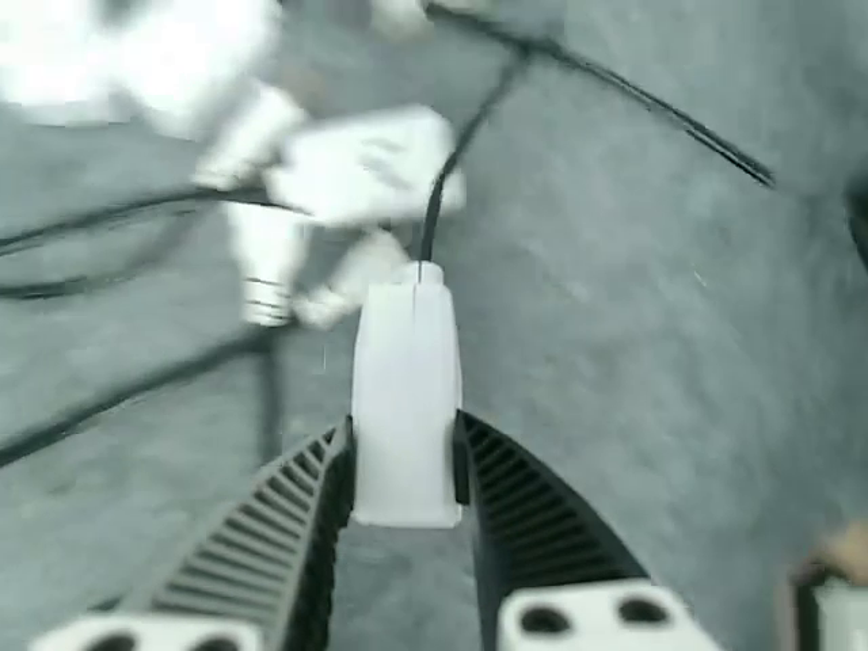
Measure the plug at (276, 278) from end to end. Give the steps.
Real size: about 3.8 cm
Endpoints: (265, 207), (284, 322)
Size in pixels = sqrt((284 - 265)^2 + (322 - 207)^2) = 117 px
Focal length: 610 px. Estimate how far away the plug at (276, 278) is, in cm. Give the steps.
Distance from the camera = focal length * real size / size in pixels = 610 * 3.8 / 117 = 19.8 cm
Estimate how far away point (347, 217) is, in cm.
20.1
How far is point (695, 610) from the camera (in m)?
0.208
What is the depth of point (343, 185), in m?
0.199
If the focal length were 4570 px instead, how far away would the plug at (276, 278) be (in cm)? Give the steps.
Distance from the camera = focal length * real size / size in pixels = 4570 * 3.8 / 117 = 148.4 cm
